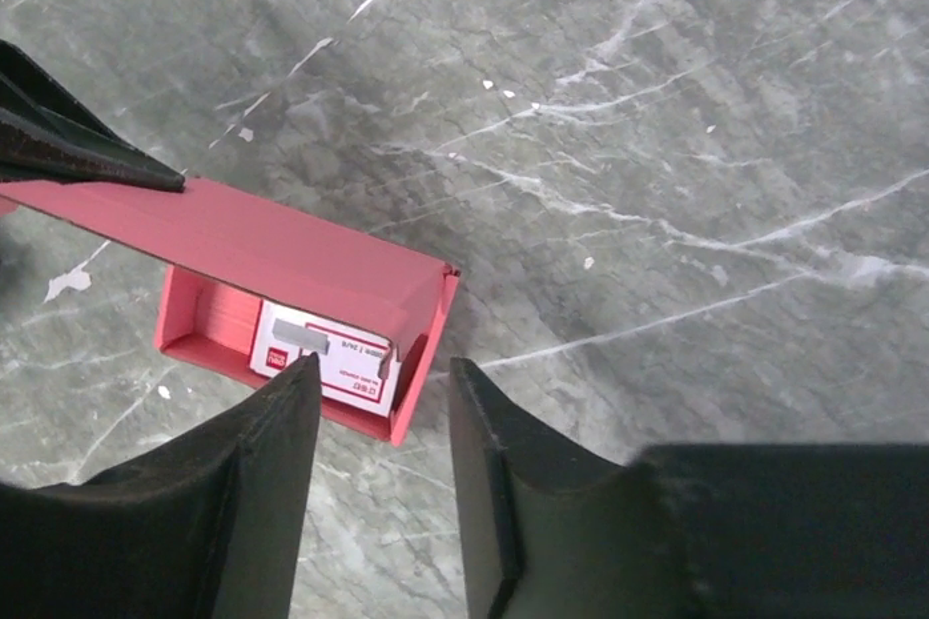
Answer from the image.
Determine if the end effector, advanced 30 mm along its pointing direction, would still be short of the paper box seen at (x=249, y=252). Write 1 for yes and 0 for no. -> 1
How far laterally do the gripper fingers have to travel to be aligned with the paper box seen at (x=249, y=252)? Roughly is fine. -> 0.04 m to the left
